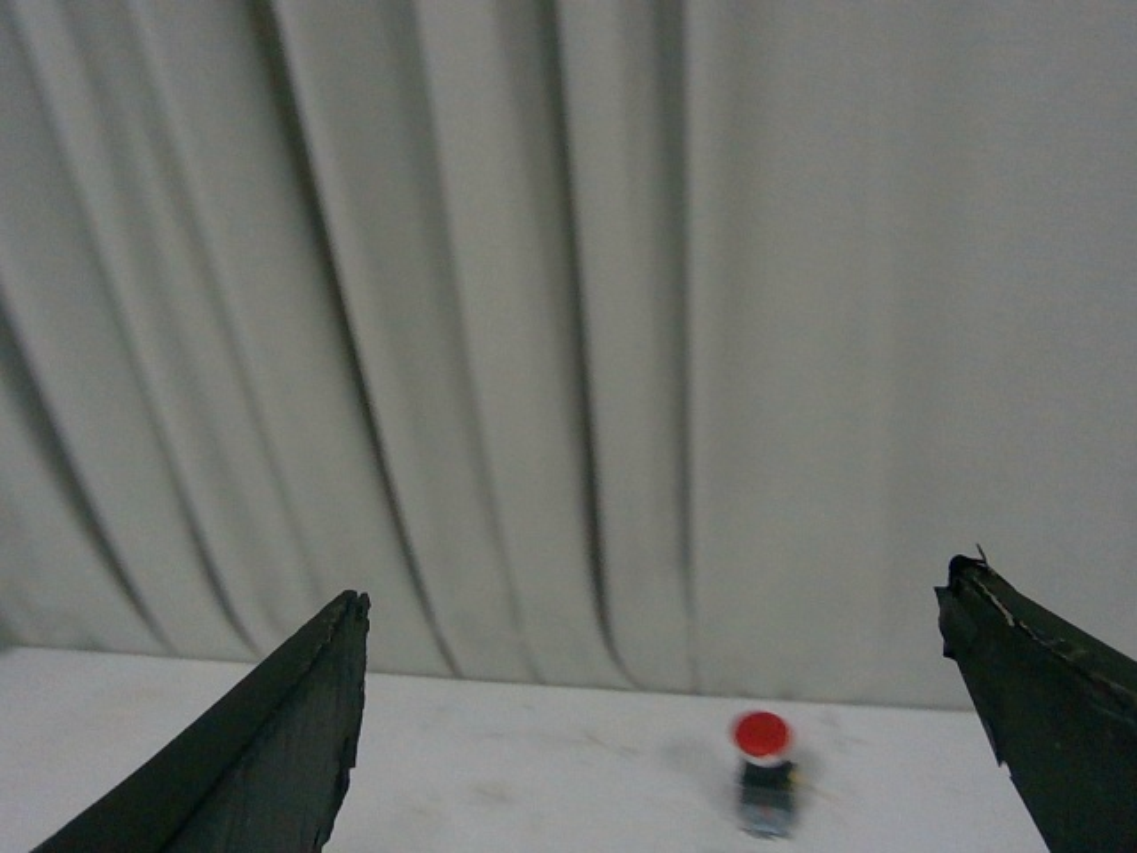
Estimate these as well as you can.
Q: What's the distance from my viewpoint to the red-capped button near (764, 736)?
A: 45.5 centimeters
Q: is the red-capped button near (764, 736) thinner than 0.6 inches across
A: no
